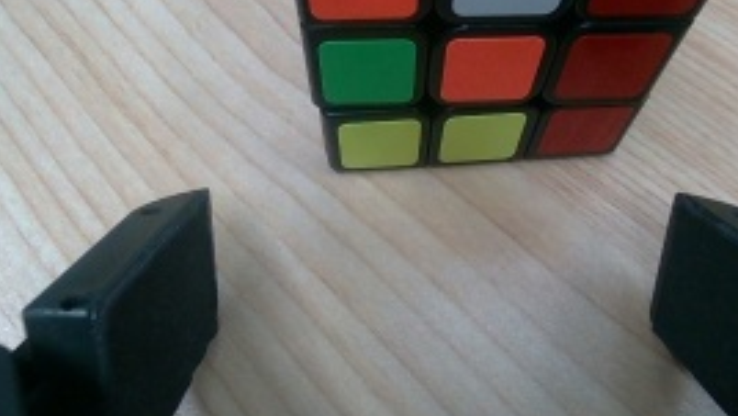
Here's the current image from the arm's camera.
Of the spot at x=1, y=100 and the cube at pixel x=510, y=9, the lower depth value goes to the cube at pixel x=510, y=9.
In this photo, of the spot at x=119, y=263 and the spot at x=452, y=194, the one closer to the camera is the spot at x=119, y=263.
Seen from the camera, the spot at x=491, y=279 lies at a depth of 10.5 centimeters.
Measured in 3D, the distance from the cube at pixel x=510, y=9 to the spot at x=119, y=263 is 5.5 centimeters.
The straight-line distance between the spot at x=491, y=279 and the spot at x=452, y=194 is 1.8 centimeters.
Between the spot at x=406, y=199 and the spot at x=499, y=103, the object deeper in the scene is the spot at x=406, y=199.
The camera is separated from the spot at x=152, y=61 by 13.0 centimeters.
